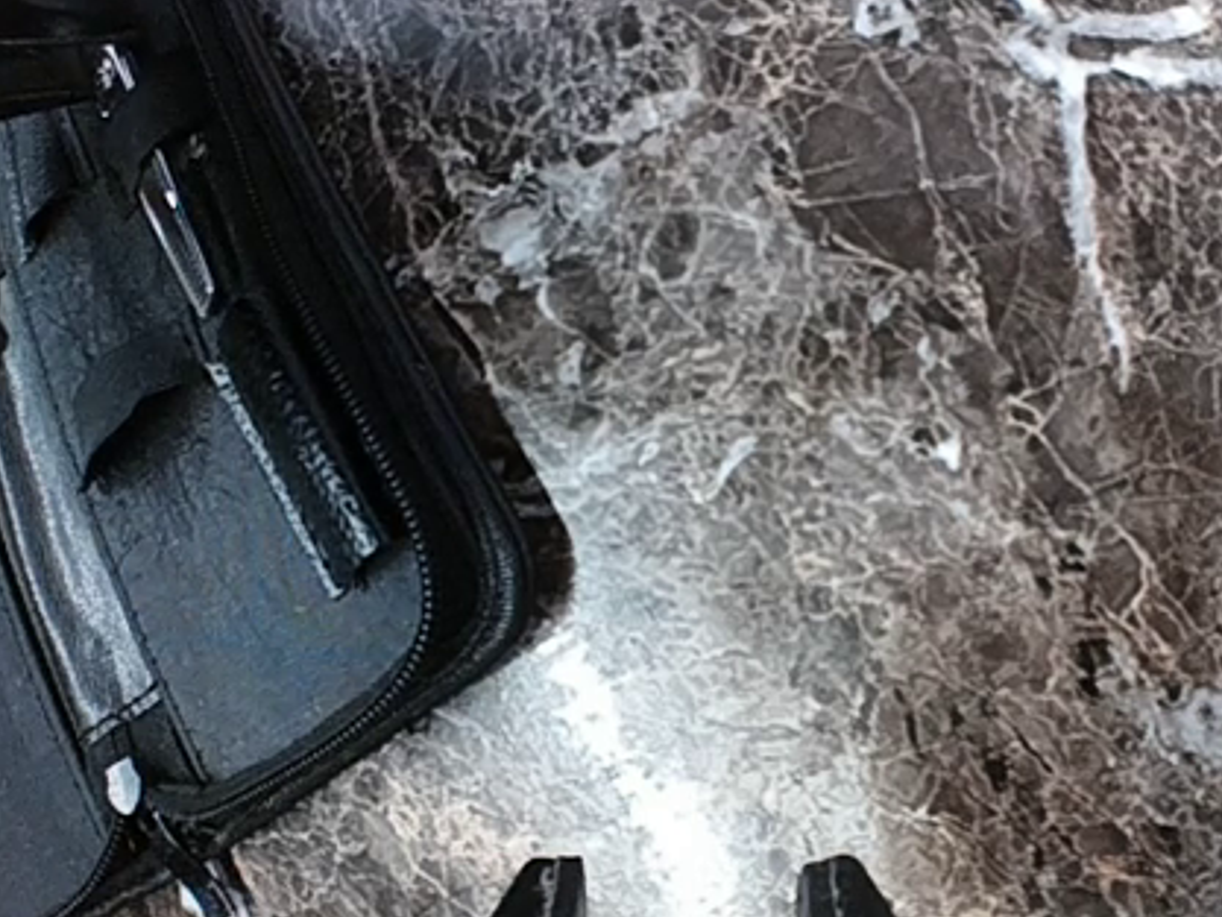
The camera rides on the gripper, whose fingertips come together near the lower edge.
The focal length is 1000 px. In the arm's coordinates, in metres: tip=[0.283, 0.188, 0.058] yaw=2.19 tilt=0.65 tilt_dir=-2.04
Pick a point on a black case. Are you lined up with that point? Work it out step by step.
Black case: at (218, 549)
Going straight down, the gripper lands at: (802, 783)
Offset right in the picture ≈ -0.110 m
Offset up in the picture ≈ 0.032 m
Picture right, in the arm's axes = (cos(yaw), sin(yaw)) = (cos(2.19), sin(2.19)) = (-0.580, 0.814)
Picture up, in the arm's axes = (-sin(yaw), cos(yaw)) = (-0.814, -0.580)
Move = offset right × picture right + offset up × picture up = -0.110 × (-0.580, 0.814) + 0.032 × (-0.814, -0.580) = (0.038, -0.108) m
Goal = tip + move = (0.283, 0.188) + (0.038, -0.108) = (0.321, 0.080) m
Length of the move = √(0.038² + (-0.108)²) = 0.114 m
Lined up (within 0.02 m)? 0.114 ≥ 0.02, so no
